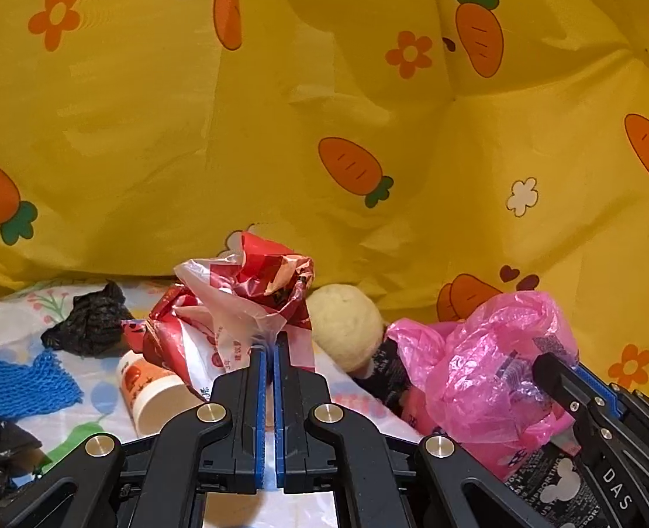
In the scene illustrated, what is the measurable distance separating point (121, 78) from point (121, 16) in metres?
0.069

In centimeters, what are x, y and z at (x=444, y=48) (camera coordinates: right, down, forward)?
(22.8, -37.5, 52.5)

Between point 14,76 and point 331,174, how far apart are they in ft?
1.624

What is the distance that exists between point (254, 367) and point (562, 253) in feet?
1.911

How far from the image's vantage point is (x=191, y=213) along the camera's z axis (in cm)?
38.8

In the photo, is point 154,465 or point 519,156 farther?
point 519,156

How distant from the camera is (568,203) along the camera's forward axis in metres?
0.475

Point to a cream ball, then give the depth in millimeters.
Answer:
(345, 317), 530 millimeters

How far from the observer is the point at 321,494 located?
0.870 feet

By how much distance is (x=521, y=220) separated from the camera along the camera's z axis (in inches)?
21.01

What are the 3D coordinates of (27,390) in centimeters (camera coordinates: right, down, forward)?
(-28.0, 12.8, 23.8)

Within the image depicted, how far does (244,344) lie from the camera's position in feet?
0.421

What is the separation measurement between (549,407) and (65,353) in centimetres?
44.4

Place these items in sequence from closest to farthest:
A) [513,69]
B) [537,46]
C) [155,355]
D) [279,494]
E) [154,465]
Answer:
[154,465]
[155,355]
[279,494]
[537,46]
[513,69]

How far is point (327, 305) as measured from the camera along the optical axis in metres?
0.543

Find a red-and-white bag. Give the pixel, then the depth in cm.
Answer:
(242, 300), 12.5 cm

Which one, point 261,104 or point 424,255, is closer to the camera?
point 261,104

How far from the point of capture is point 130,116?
0.993 feet

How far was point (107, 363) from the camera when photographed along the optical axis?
1.071ft
